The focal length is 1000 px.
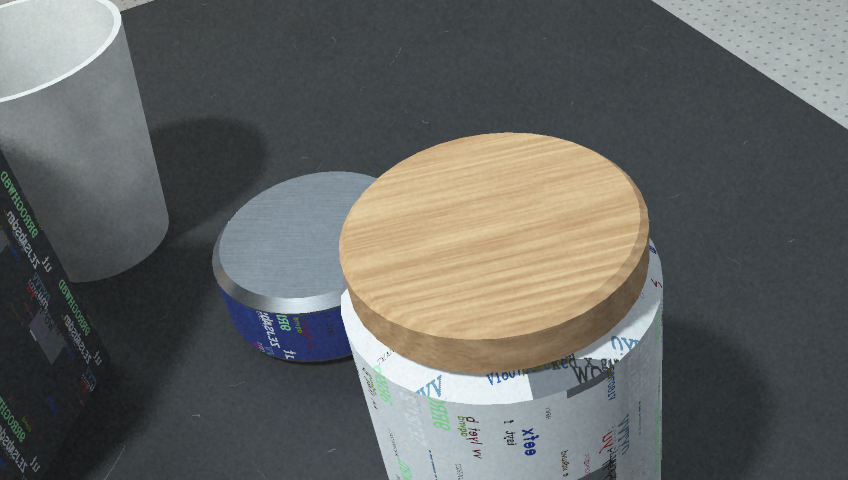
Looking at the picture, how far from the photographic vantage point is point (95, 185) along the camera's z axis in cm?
41.7

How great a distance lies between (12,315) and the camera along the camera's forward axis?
35.0cm

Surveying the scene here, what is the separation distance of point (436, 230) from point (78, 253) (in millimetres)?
250

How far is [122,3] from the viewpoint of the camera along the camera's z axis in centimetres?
288.5

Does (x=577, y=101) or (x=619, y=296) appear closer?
(x=619, y=296)

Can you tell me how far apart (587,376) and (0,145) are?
0.269 m

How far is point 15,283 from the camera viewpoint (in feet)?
1.153

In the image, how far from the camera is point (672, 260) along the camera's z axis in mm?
407

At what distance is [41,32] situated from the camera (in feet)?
1.470

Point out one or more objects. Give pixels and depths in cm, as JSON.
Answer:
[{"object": "jar", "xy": [507, 313], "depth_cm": 21.8}]

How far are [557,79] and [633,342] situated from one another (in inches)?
12.12

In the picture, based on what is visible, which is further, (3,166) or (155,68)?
(155,68)

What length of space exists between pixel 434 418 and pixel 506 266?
0.131ft

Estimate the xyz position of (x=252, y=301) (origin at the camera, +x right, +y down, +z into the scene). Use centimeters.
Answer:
(-6.5, 2.3, 37.7)

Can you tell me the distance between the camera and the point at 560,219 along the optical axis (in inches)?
9.39

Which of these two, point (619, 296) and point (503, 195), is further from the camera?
point (503, 195)

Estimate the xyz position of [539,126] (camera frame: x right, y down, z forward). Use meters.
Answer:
(0.057, -0.056, 0.491)

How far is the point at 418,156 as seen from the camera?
266mm
